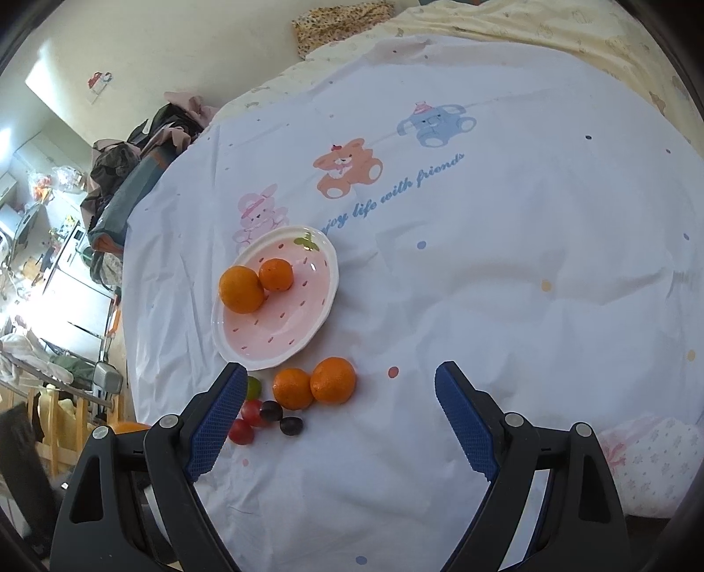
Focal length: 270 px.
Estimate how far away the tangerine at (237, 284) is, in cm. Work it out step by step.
True size: about 6.4 cm
Edge pixels: (229, 267), (251, 312)
Size in pixels = sqrt((251 - 229)^2 + (312 - 267)^2) = 50 px
Depth = focal length * true size / size in pixels = 270 * 6.4 / 50 = 34.6 cm
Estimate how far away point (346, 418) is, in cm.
22.8
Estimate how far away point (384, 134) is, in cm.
38.6
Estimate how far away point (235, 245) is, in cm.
43.0
